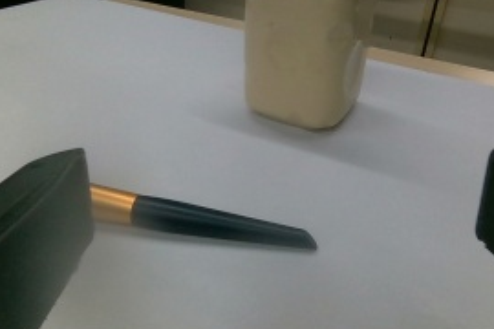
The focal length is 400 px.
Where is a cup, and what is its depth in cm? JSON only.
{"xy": [310, 44], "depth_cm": 26.5}
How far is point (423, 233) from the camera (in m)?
0.216
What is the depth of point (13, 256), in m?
0.064
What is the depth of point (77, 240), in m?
0.086
